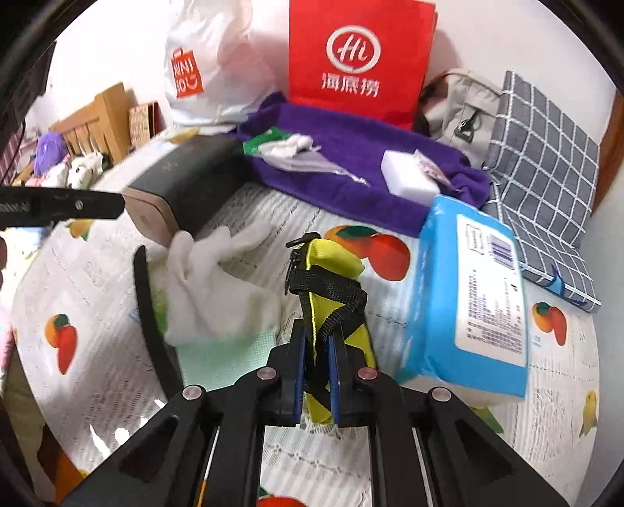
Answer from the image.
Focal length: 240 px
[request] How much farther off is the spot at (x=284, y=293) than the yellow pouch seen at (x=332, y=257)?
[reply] 43mm
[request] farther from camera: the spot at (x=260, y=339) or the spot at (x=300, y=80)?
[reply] the spot at (x=300, y=80)
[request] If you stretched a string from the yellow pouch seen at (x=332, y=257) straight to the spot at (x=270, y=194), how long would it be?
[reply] 149mm
